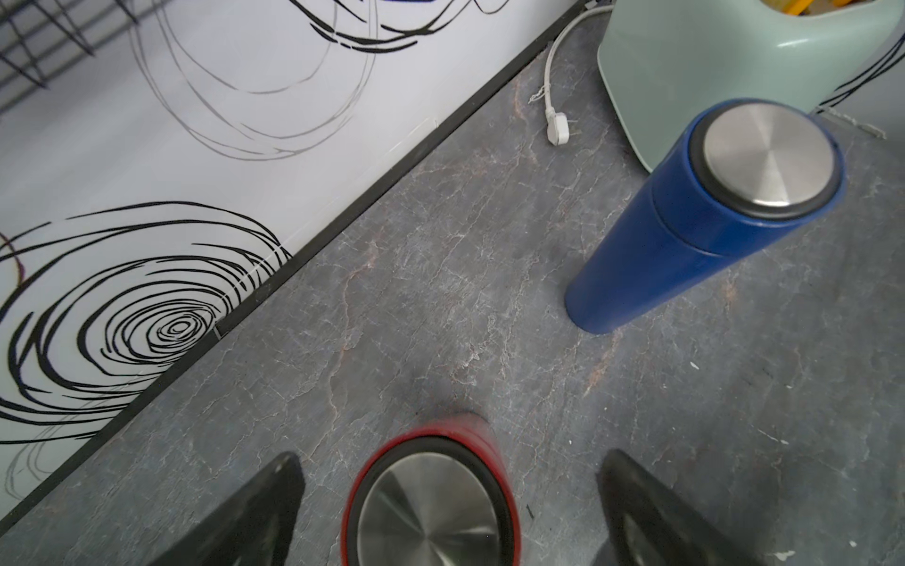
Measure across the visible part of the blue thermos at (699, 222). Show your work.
Actual size ≈ 6.1 cm
Edges: (664, 159), (724, 267)
Size in pixels = √((724 − 664)² + (267 − 159)²) = 124 px
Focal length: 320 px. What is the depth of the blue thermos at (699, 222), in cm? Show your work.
Distance = focal length × actual size / size in pixels = 320 × 6.1 / 124 = 15.7 cm
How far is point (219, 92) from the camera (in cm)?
25.9
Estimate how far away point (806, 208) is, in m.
0.128
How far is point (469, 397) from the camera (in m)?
0.331
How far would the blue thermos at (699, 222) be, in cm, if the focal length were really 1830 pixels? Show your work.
Distance = focal length × actual size / size in pixels = 1830 × 6.1 / 124 = 90.0 cm
